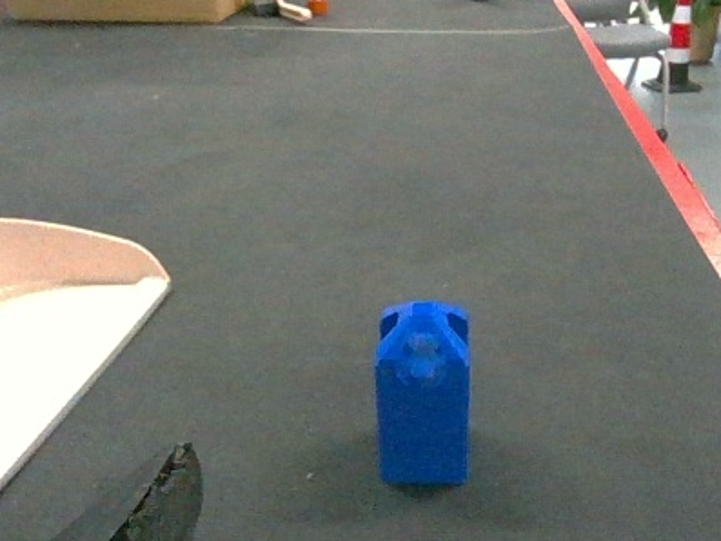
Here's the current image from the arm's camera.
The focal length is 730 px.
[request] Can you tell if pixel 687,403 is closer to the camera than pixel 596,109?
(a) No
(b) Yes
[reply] (b) Yes
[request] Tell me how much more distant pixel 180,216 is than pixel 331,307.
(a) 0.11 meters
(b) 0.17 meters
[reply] (b) 0.17 meters
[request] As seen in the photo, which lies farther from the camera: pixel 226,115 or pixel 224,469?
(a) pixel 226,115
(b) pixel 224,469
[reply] (a) pixel 226,115
